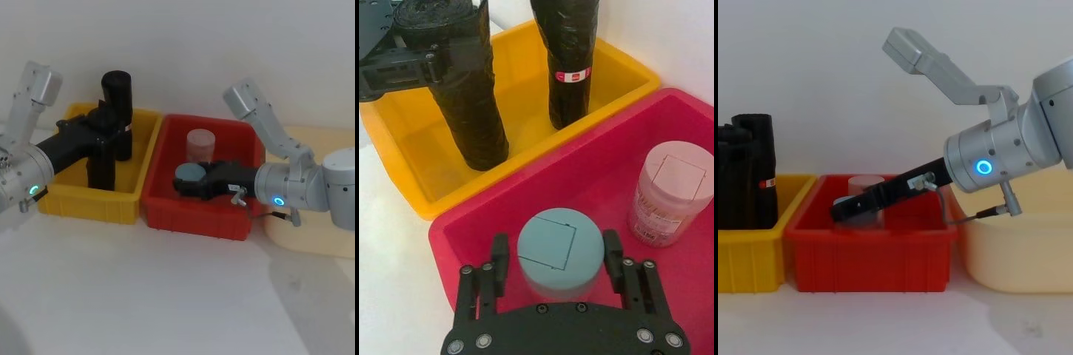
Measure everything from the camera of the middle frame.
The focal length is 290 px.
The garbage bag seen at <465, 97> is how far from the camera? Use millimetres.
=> About 215 mm
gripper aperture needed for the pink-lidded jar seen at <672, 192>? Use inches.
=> About 1.9 in
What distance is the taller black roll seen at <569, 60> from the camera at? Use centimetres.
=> About 24.9 cm
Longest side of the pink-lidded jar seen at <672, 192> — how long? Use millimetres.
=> About 85 mm
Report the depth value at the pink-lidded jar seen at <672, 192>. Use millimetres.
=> About 181 mm
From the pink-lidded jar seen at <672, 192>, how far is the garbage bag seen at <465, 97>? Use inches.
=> About 6.2 in
